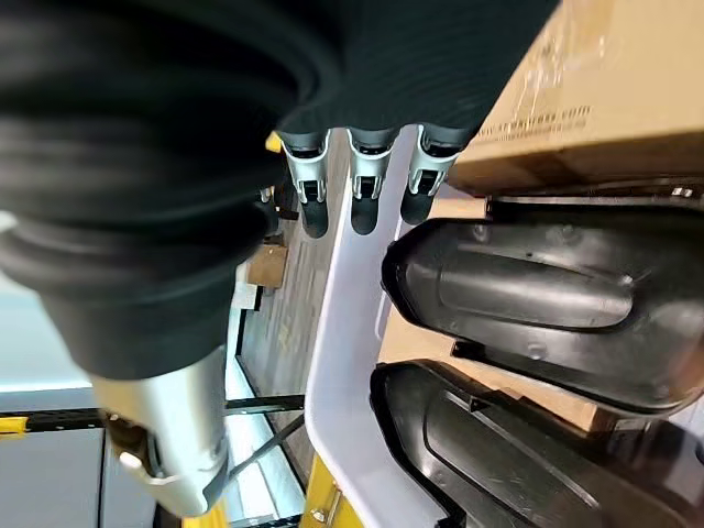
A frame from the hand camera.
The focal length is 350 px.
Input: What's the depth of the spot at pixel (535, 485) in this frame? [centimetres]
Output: 26.5 cm.
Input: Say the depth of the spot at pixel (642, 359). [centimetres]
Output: 20.6 cm.
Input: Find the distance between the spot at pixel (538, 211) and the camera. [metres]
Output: 0.259 m.
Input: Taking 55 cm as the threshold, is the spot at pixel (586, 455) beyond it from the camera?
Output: No.
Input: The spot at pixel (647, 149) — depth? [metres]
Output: 0.203 m.
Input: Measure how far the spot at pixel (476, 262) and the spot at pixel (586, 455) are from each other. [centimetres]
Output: 15.8 cm.
